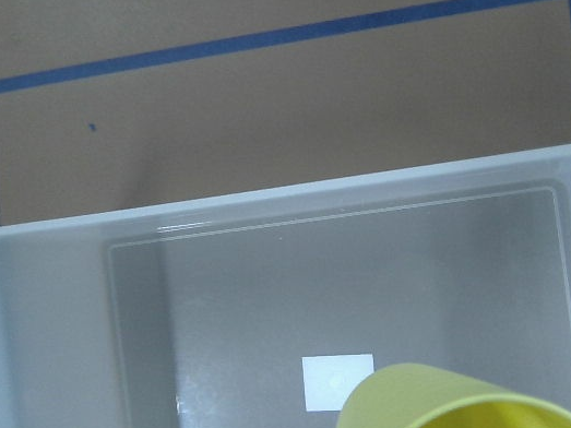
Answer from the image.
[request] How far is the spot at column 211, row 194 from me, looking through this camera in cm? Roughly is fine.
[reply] 34 centimetres
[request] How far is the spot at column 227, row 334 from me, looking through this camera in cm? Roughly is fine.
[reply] 34 centimetres
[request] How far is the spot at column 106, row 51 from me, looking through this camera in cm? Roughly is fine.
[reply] 35 centimetres
